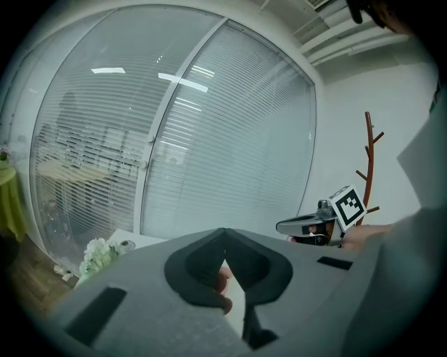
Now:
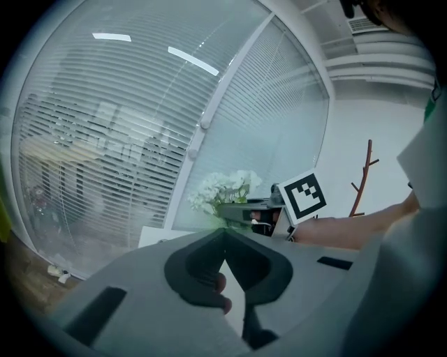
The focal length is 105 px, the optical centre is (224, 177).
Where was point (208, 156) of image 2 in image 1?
[161, 165]
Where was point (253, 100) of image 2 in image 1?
[201, 105]
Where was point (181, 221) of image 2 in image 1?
[148, 227]
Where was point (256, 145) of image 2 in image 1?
[213, 147]
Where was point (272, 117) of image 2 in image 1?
[230, 115]
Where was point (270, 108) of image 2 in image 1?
[225, 107]
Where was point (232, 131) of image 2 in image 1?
[181, 139]
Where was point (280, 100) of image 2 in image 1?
[238, 96]
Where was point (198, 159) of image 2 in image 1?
[152, 169]
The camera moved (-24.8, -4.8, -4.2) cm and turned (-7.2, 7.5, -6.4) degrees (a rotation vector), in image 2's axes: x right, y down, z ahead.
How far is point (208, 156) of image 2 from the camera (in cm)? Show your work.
Same point in image 1: (161, 165)
Lens distortion: too large to triangulate
Depth by eye ≈ 40.3 cm
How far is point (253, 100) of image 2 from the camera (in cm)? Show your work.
Same point in image 1: (201, 105)
Lens distortion: too large to triangulate
Depth by eye ≈ 41.0 cm
